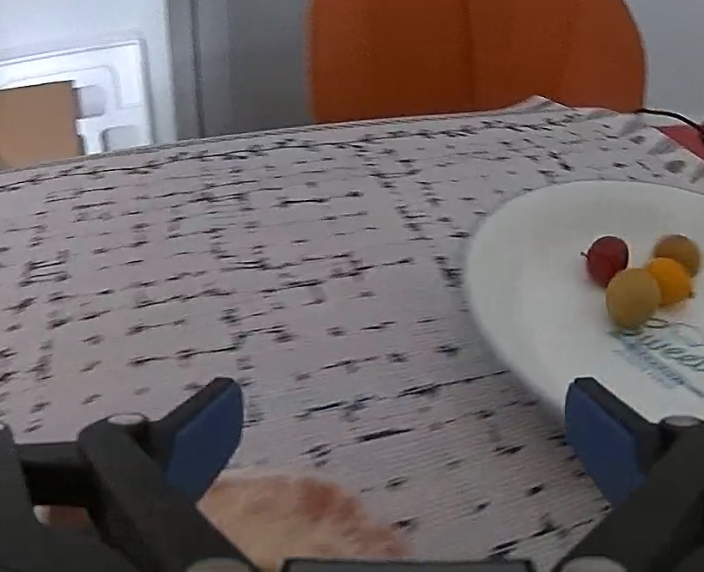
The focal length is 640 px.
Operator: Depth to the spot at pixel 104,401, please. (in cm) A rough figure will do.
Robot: 24 cm
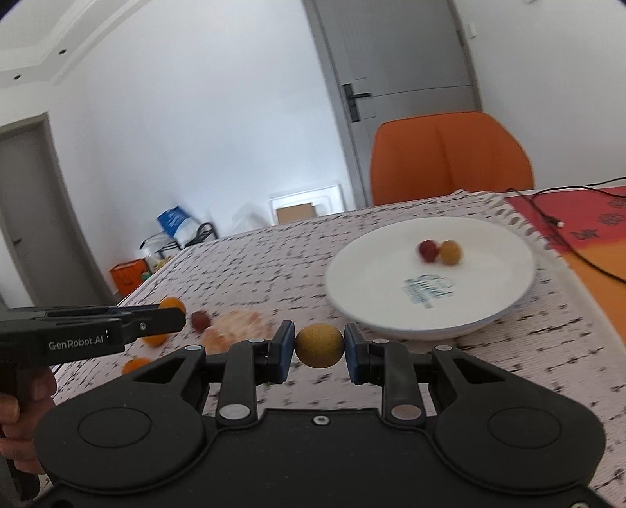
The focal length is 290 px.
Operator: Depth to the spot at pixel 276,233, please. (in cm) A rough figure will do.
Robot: 55 cm
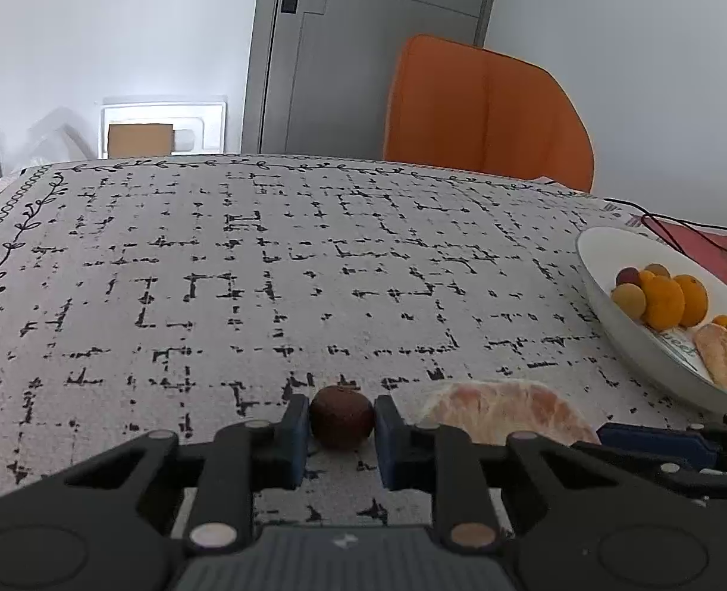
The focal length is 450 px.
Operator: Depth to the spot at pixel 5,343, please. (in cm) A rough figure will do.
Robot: 16 cm
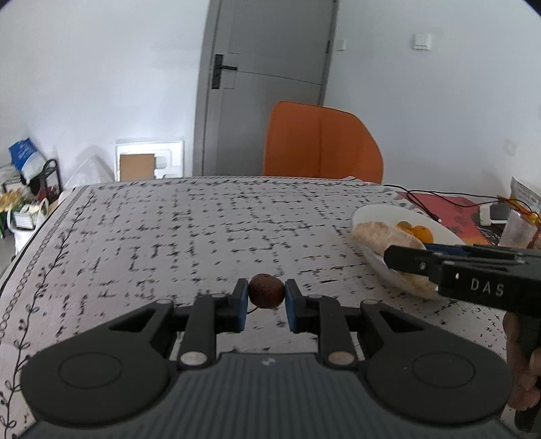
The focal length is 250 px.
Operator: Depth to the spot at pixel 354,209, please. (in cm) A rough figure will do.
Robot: 42 cm
